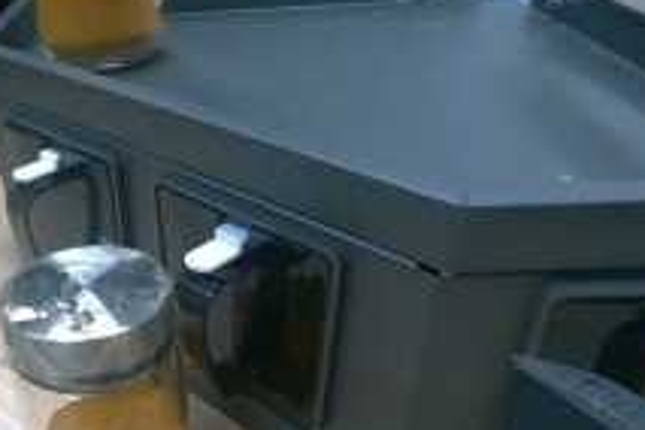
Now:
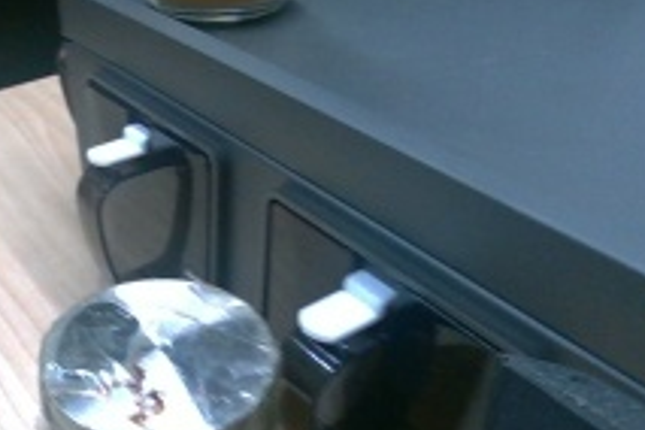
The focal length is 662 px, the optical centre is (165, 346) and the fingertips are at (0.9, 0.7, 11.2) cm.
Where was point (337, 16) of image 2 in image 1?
[198, 58]
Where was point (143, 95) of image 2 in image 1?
[51, 125]
